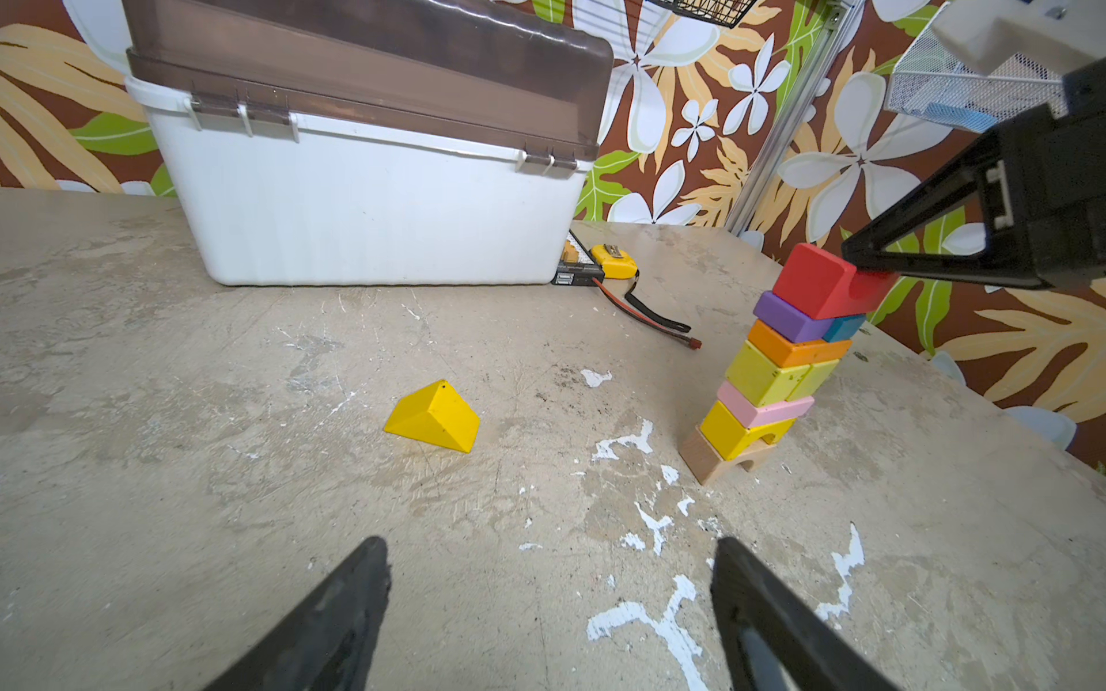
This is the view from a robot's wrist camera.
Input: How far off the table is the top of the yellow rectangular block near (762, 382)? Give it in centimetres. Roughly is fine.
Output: 10
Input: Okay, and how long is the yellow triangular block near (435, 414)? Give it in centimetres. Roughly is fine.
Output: 5
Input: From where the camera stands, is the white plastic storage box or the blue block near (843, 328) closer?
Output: blue block
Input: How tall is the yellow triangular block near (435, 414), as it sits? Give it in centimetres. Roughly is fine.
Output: 3
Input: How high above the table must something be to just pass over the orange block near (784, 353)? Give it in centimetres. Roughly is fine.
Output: 12
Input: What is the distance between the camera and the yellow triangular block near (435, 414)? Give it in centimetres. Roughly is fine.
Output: 24
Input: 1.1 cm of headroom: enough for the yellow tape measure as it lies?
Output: no
